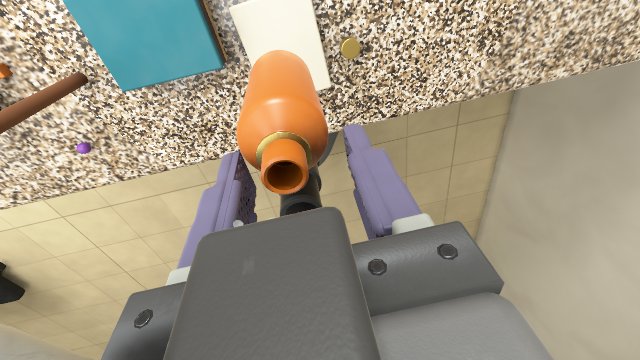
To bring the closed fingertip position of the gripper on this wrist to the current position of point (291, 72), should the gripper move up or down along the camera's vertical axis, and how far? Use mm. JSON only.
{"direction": "up", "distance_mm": 50}

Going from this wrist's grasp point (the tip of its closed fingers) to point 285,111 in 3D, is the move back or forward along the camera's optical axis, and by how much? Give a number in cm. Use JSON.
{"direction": "back", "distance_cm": 3.2}

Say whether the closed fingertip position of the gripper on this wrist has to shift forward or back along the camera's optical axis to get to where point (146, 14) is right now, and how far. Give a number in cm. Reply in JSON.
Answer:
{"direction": "forward", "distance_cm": 13.4}

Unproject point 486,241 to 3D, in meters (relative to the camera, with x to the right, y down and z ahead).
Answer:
(1.303, 0.481, 2.113)

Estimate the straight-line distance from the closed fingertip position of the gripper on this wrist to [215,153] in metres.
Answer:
0.339

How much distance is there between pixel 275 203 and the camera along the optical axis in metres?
1.759

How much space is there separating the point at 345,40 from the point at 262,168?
0.311m

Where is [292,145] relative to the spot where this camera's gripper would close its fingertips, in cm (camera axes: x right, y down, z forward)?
(0.1, -0.3, -3.9)

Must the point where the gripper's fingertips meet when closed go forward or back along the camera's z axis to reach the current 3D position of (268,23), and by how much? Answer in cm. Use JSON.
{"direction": "forward", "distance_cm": 18.1}

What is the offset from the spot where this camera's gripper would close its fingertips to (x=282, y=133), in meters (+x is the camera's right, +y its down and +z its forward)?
(-0.003, -0.008, -0.038)

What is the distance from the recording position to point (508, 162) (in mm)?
1656

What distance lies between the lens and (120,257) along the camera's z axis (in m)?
1.889

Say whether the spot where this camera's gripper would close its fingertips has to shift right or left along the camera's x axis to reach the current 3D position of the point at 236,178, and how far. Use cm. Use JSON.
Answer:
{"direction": "left", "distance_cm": 2.8}

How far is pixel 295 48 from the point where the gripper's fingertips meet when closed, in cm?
26.1

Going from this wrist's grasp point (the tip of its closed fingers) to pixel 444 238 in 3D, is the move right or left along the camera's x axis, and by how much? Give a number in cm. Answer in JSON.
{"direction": "right", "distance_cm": 4.6}

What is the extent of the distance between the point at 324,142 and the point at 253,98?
0.135 feet

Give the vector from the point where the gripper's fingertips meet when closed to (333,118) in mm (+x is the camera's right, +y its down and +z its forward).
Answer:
(35, -88, 283)

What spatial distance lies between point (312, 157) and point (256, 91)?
0.044 metres

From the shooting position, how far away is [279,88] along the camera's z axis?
13.3 centimetres

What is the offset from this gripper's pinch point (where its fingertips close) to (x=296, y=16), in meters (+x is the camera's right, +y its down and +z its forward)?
(-0.016, -0.192, 0.180)
